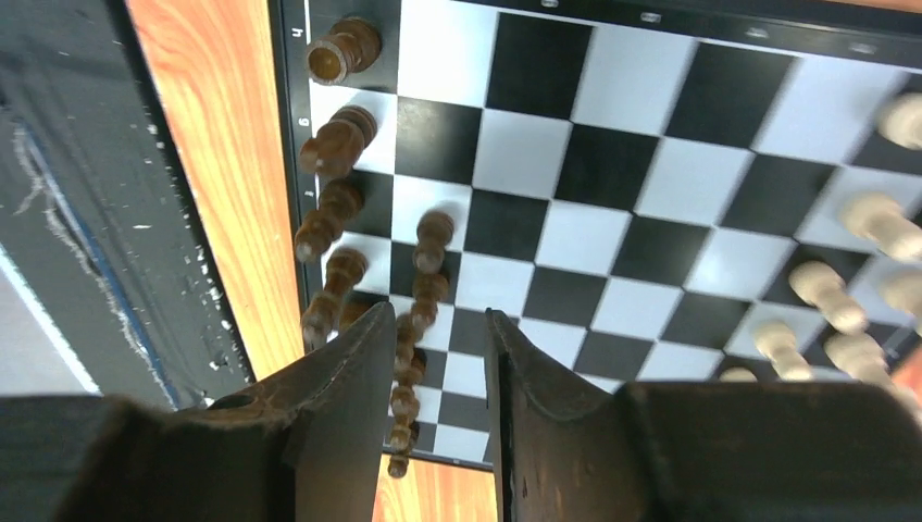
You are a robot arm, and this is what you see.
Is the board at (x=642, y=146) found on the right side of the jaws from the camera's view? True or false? true
